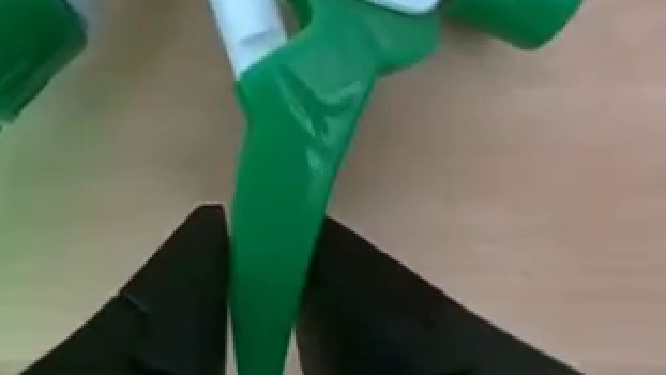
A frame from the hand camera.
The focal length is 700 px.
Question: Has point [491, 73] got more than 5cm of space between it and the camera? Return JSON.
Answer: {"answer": true}

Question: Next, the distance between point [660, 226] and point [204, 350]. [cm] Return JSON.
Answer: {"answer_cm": 8.0}

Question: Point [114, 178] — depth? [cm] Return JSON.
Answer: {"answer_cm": 11.2}

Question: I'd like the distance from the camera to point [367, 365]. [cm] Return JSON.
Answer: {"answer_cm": 7.4}

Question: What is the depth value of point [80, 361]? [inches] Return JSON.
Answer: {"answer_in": 2.3}

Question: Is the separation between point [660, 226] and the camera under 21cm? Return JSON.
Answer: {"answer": true}

